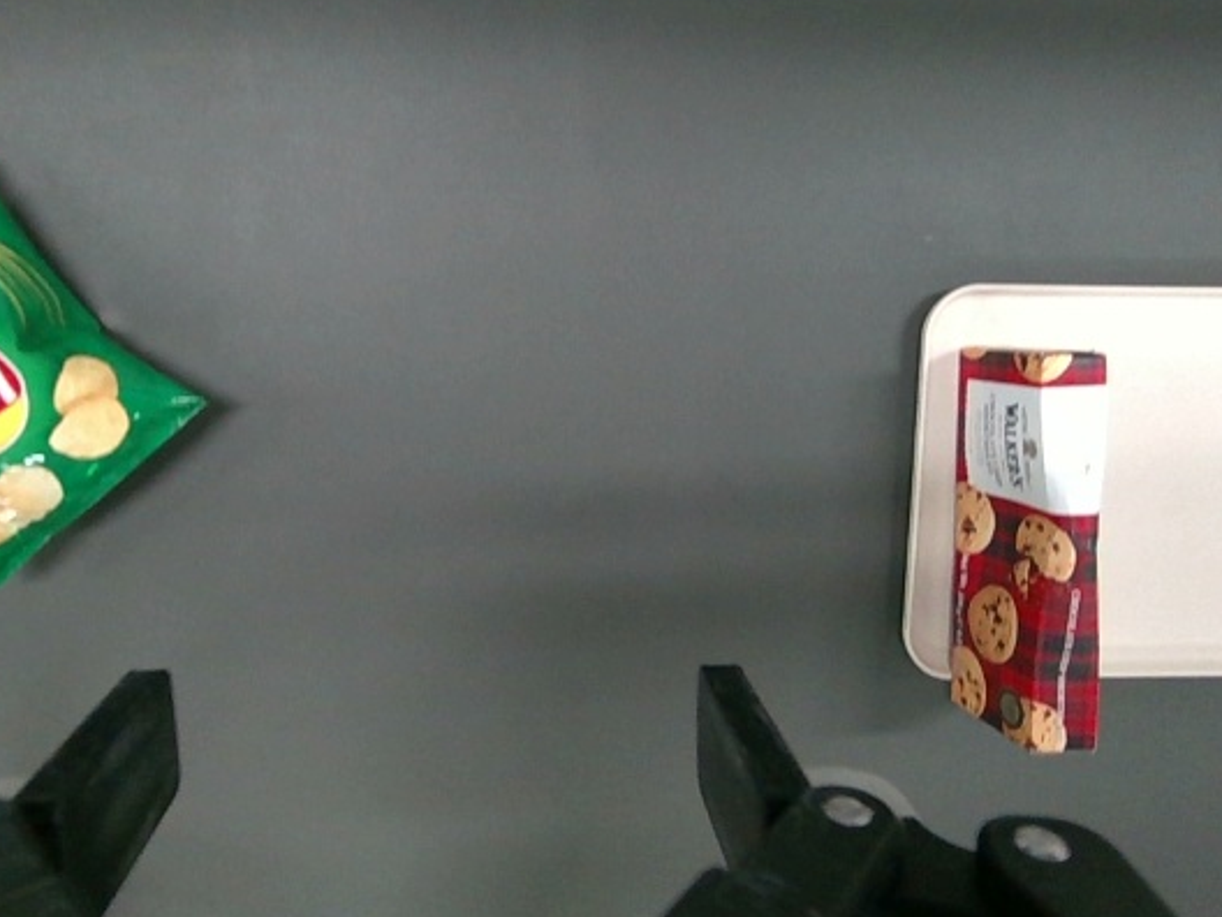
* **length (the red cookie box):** 8.4 in
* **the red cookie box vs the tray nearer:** the red cookie box
